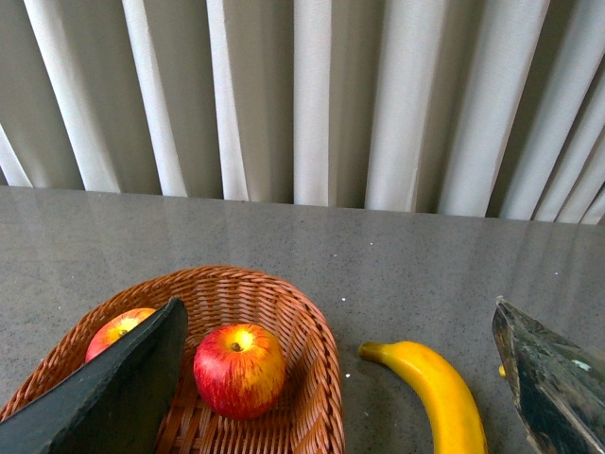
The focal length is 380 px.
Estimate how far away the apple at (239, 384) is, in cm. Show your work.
Real size ~ 7.4 cm
Edges: (239, 323), (239, 419)
Apparent size = 419 - 323 = 96 px
Distance from the camera = focal length * real size / apparent size = 380 * 7.4 / 96 = 29.3 cm
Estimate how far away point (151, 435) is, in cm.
8.3
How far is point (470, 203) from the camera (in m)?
0.66
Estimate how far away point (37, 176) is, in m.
0.73
